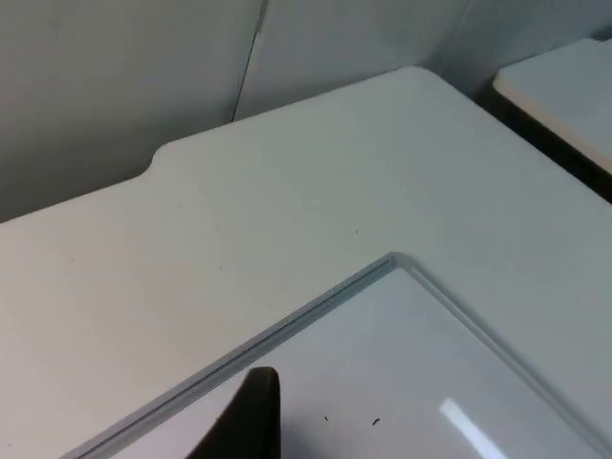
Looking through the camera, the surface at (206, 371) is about 0.434 metres away.
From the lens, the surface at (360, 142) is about 0.710 metres away.
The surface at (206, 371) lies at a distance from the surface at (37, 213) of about 0.204 metres.
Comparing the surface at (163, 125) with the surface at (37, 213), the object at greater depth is the surface at (163, 125).
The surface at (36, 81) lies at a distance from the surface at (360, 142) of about 0.364 metres.
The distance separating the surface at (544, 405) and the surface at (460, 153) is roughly 0.357 metres.
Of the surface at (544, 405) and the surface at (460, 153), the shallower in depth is the surface at (544, 405).
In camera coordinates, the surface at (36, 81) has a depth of 0.481 metres.
